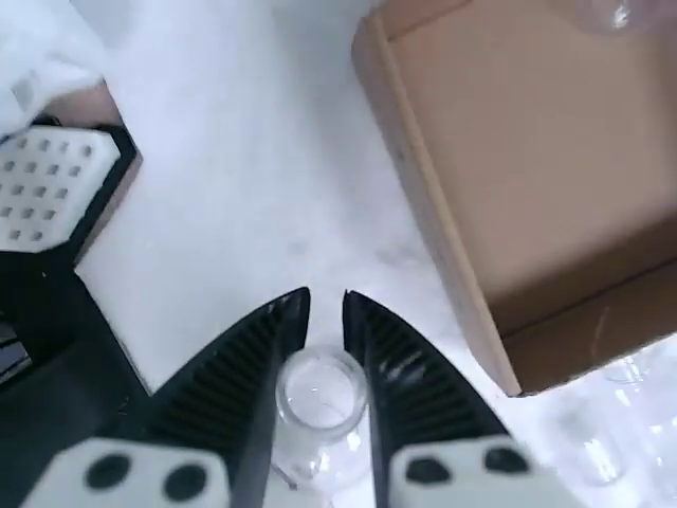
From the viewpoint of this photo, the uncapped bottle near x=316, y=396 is 23.3 cm away.
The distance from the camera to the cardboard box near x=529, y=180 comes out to 22.1 cm.
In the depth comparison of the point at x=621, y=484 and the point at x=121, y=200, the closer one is the point at x=121, y=200.
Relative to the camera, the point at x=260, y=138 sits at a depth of 20.8 cm.
